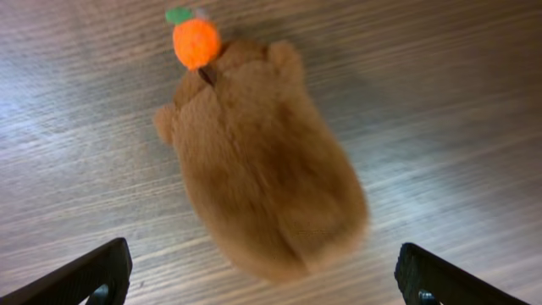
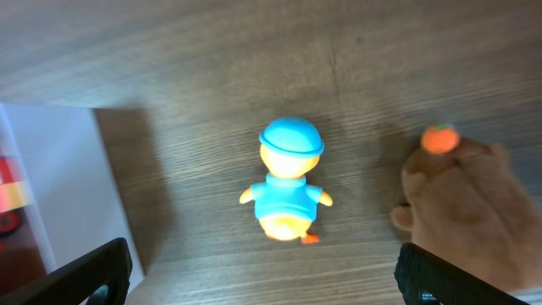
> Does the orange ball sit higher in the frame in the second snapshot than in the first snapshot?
no
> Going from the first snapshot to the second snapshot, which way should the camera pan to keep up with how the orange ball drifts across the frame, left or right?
right
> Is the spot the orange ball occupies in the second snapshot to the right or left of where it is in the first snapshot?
right
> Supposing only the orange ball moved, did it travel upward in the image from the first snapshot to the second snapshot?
no
